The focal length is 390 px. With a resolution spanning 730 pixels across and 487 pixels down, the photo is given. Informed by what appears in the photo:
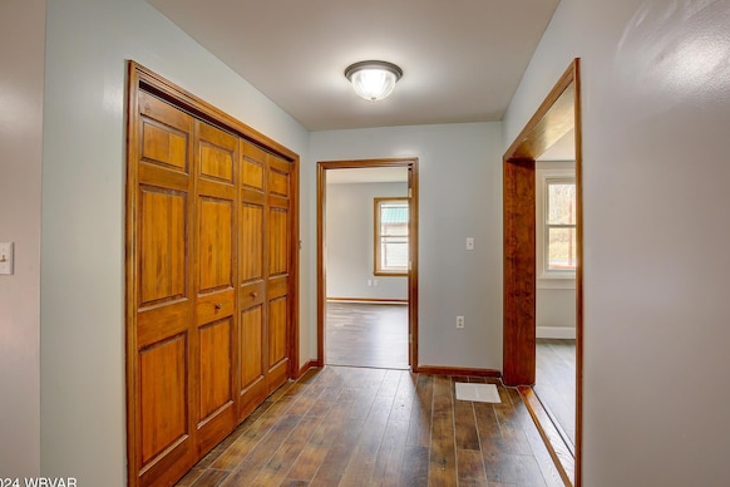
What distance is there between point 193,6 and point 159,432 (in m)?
2.08

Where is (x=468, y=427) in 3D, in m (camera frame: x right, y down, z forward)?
(0.70, 1.24, 2.60)

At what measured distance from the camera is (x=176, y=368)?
2.08 metres

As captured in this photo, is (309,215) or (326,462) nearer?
(326,462)

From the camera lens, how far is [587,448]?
1.50 metres

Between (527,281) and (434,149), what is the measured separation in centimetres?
149

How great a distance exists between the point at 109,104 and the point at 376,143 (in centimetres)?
252

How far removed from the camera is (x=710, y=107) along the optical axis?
0.80 metres

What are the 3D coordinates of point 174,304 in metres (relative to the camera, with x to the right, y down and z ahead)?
(-1.00, 0.32, 2.06)

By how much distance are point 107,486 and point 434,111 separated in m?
3.20

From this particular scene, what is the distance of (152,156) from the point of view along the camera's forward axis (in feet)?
6.22

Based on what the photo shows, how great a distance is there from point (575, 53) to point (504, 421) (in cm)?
231

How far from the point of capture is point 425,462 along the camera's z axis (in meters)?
2.20

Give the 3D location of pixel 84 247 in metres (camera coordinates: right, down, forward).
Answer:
(-1.07, 0.02, 1.51)

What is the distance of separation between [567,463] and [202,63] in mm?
3019

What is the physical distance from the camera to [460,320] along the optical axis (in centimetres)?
365

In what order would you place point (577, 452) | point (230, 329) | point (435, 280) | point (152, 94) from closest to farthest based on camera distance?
point (577, 452) → point (152, 94) → point (230, 329) → point (435, 280)

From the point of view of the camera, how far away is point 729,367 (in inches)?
29.8

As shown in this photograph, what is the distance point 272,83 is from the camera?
2.77 m

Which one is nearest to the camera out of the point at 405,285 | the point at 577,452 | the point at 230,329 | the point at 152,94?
the point at 577,452

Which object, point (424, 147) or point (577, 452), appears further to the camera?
point (424, 147)

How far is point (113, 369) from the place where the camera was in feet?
5.39

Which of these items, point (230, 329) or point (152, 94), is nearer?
point (152, 94)
